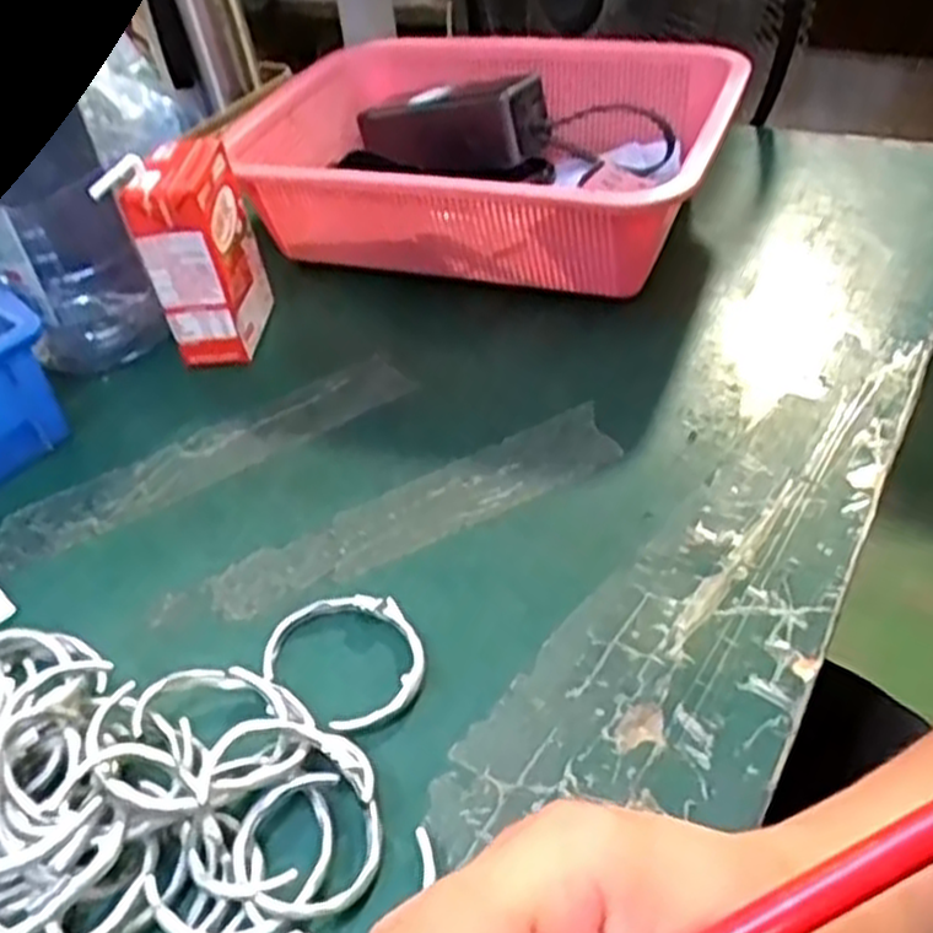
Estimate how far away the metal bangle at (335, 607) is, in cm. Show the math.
Edges: (262, 663), (425, 663)
Physical size ≈ 6.5 cm
Apparent size = 425 - 262 = 163 px
Focal length ≈ 920 px
Distance from the camera = focal length × physical size / apparent size = 920 × 6.5 / 163 = 36.7 cm
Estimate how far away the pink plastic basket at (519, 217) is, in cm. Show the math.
Edges: (222, 141), (710, 164)
Physical size ≈ 31.4 cm
Apparent size = √((710 - 222)² + (164 - 141)²) = 489 px
Distance from the camera = focal length × physical size / apparent size = 920 × 31.4 / 489 = 59.1 cm
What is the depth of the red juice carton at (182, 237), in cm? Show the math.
Edges: (163, 145), (241, 363)
Physical size ≈ 13.1 cm
Apparent size = √((241 - 163)² + (363 - 145)²) = 232 px
Distance from the camera = focal length × physical size / apparent size = 920 × 13.1 / 232 = 51.9 cm
